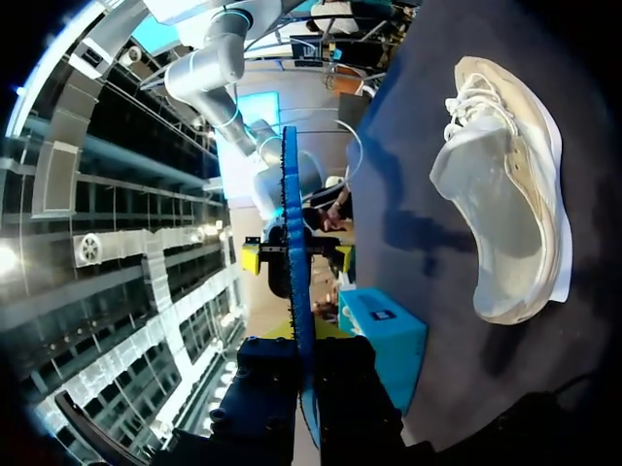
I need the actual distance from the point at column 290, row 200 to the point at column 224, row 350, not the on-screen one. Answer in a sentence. A straight line from the point at column 290, row 200 to the point at column 224, row 350 would be 25.4 ft long.
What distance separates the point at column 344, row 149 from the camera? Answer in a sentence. The range from the camera to the point at column 344, row 149 is 6.9 ft.
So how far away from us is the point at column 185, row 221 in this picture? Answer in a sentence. The estimated depth of the point at column 185, row 221 from the camera is 18.0 ft.
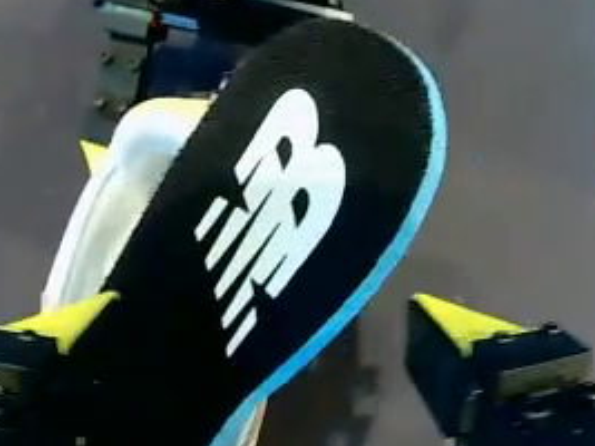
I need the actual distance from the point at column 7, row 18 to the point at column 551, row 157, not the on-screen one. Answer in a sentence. A straight line from the point at column 7, row 18 to the point at column 551, row 157 would be 1.2 ft long.
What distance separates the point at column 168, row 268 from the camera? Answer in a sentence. The range from the camera to the point at column 168, row 268 is 0.4 ft.
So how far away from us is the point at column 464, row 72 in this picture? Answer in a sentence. The estimated depth of the point at column 464, row 72 from the camera is 0.9 ft.
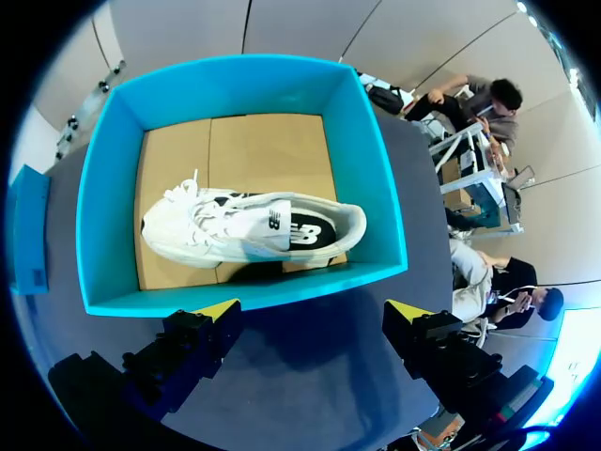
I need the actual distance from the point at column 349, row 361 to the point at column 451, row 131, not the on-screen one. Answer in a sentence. A straight line from the point at column 349, row 361 to the point at column 451, row 131 would be 7.9 ft long.
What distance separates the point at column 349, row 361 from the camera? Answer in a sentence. The range from the camera to the point at column 349, row 361 is 1.0 ft.
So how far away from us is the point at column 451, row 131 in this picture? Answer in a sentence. The estimated depth of the point at column 451, row 131 from the camera is 5.3 ft.
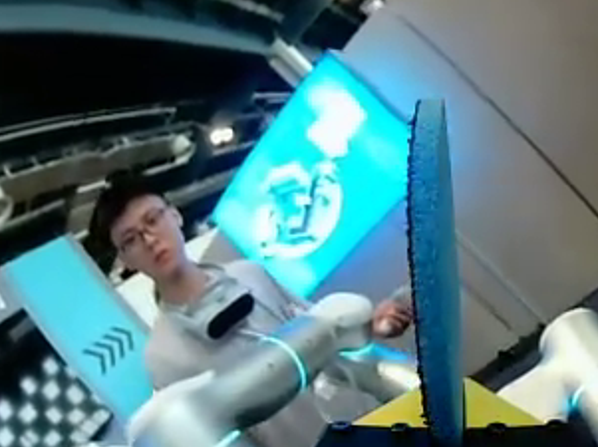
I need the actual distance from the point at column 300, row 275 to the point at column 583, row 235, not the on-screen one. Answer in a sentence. A straight line from the point at column 300, row 275 to the point at column 583, row 235 would be 4.6 ft long.
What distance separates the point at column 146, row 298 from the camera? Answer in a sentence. The range from the camera to the point at column 146, row 298 is 9.8 ft.
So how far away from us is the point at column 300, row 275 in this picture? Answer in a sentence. The estimated depth of the point at column 300, row 275 from the camera is 6.6 ft.
